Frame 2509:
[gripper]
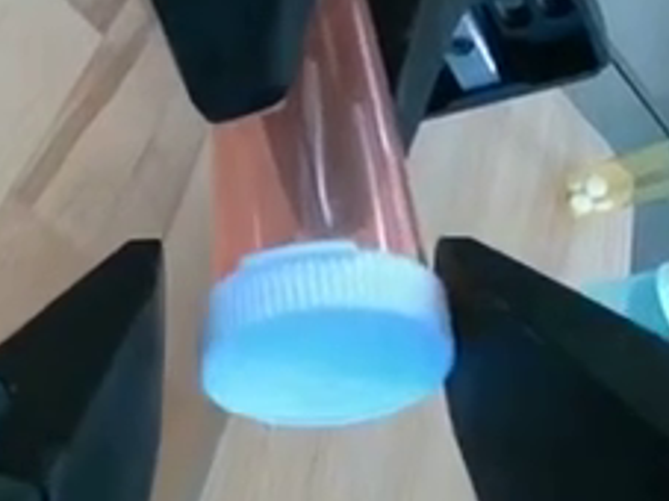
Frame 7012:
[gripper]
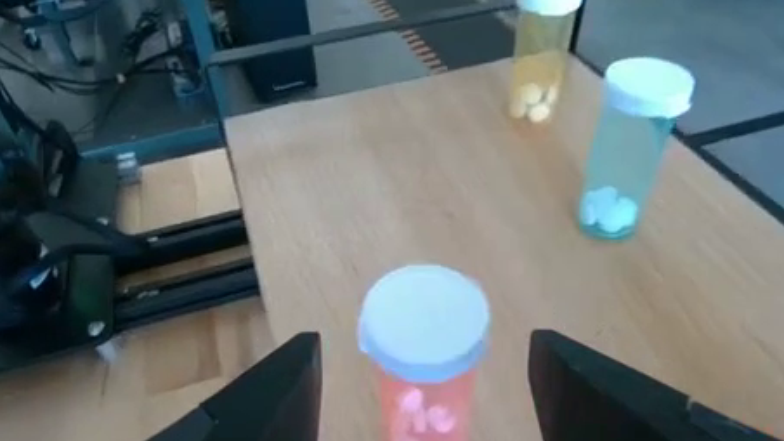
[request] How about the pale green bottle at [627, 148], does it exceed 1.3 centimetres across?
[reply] yes
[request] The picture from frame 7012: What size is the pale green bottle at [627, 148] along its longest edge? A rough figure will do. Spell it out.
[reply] seven centimetres
